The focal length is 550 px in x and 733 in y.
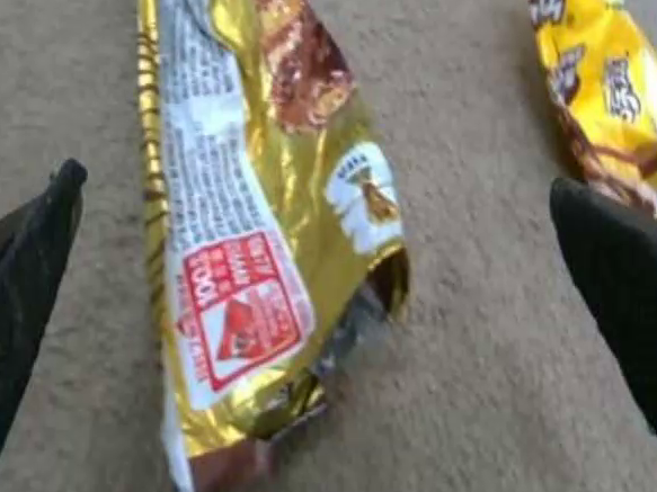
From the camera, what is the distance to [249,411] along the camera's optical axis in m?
0.133

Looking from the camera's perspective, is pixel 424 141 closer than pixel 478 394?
No

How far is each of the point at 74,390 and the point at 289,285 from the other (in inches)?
2.36

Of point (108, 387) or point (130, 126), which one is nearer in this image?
point (108, 387)

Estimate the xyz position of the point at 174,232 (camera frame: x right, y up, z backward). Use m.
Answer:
(-0.044, 0.003, -0.153)

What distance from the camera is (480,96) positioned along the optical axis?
9.24 inches

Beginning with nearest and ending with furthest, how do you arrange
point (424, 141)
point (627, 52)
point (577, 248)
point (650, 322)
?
point (650, 322)
point (577, 248)
point (424, 141)
point (627, 52)

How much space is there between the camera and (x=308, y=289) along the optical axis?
0.476ft

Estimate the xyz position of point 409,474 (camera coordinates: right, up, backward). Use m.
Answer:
(0.023, -0.049, -0.163)

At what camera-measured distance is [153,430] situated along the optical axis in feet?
0.474

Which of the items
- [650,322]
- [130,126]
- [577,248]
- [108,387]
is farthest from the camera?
[130,126]

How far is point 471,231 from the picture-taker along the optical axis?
0.205m

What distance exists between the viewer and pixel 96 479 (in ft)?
0.446

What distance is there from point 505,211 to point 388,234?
9.4cm

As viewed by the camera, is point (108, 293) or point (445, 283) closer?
point (108, 293)

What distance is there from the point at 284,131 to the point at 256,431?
73 millimetres

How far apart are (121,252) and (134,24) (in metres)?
0.070

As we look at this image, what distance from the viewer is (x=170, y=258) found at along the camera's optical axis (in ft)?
0.489

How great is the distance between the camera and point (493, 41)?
252 mm

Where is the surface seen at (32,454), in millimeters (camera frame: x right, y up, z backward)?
(-74, -39, -133)

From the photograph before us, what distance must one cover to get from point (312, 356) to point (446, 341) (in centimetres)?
6.3

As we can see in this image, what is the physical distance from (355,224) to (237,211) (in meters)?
0.038

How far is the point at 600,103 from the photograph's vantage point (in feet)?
0.793
